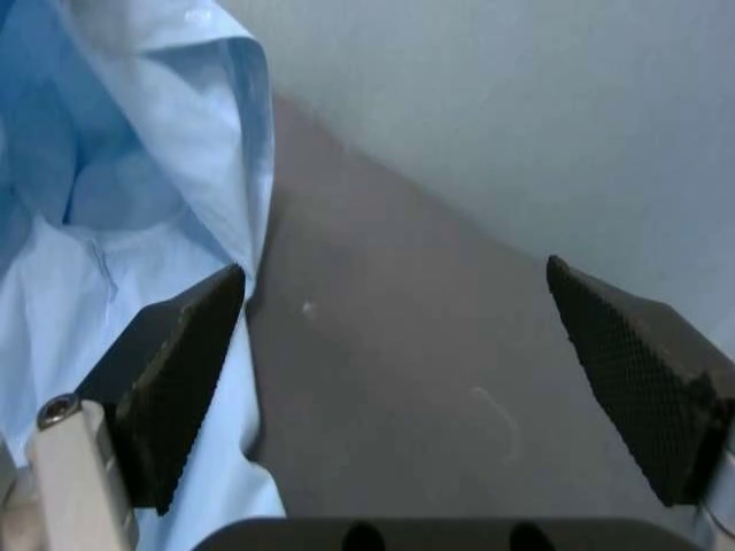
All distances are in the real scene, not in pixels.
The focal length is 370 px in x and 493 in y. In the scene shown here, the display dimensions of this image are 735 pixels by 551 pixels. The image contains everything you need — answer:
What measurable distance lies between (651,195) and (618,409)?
1.292ft

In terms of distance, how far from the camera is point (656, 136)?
36.7 centimetres

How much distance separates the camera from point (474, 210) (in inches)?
19.67

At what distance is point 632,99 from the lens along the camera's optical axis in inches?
14.46

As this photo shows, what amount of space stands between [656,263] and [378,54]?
0.378 m

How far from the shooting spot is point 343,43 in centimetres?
50.9

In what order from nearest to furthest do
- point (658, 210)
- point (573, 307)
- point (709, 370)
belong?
point (709, 370), point (573, 307), point (658, 210)

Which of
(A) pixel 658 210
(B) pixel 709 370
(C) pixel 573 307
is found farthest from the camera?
(A) pixel 658 210

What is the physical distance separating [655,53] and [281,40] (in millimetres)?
464

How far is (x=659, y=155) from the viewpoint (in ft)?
1.220

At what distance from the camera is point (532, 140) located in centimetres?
43.0

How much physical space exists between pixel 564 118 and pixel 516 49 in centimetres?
7.7

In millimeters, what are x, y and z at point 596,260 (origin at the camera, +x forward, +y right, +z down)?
(441, 277, -16)

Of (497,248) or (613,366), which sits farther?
(497,248)

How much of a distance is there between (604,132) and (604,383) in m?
0.378

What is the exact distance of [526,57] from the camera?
40.2 cm

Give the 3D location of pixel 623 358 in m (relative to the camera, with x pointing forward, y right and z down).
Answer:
(0.088, 0.061, 0.014)

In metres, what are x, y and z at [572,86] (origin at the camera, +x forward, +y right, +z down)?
(0.389, 0.220, -0.151)

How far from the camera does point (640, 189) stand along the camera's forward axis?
39.2 centimetres

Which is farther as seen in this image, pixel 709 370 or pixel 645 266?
pixel 645 266

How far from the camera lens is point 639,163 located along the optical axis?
0.384 m

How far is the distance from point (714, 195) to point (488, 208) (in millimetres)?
220

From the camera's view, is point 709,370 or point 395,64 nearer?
point 709,370
